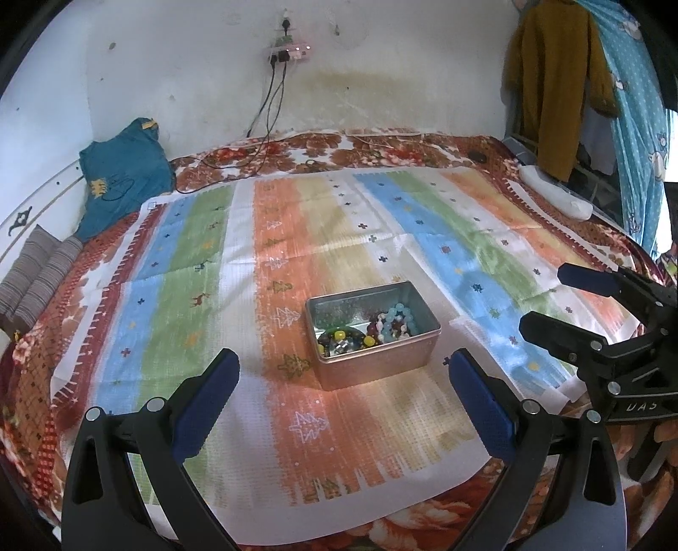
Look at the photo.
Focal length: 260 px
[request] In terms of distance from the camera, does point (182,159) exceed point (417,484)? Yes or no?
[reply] yes
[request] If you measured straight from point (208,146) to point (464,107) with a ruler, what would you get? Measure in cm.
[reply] roughly 119.8 cm
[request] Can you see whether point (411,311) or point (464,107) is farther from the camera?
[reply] point (464,107)
